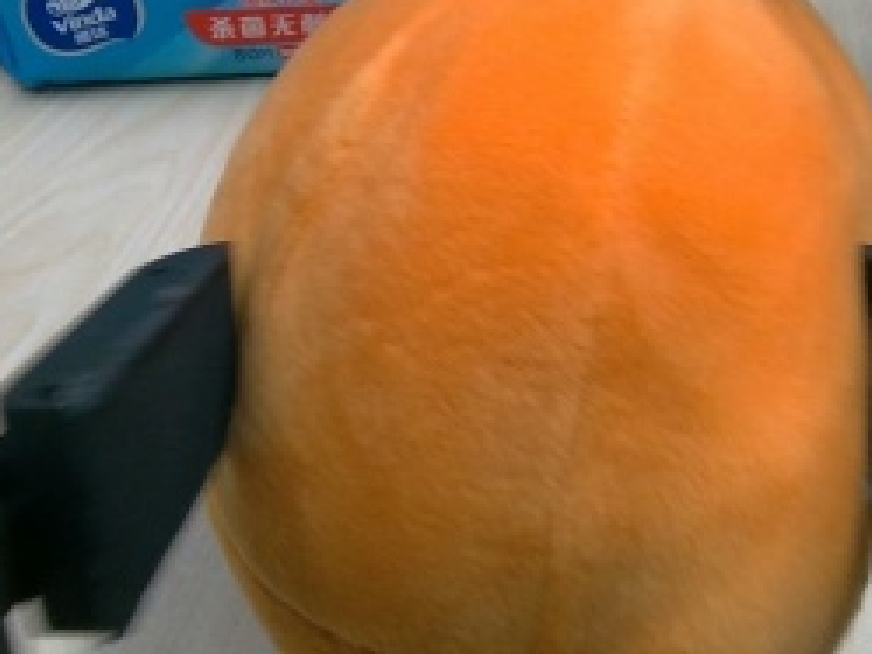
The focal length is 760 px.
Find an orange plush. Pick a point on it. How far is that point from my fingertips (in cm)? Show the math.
Where the fingertips would meet: pixel (533, 285), depth: about 11.4 cm
Orange plush: pixel (558, 190), depth: about 7.5 cm
Ahead = object depth - fingertip depth = 7.5 - 11.4 = -3.9 cm
Right of the fingertips: about -0.1 cm
Down from the fingertips: about -1.2 cm
Straight-line distance = sqrt(ahead^2 + right^2 + down^2) = sqrt((-3.9)^2 + (-0.1)^2 + (-1.2)^2) = 4.1 cm
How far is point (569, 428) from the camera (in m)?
0.071
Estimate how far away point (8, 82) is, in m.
0.263
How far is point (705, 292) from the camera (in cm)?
7.4
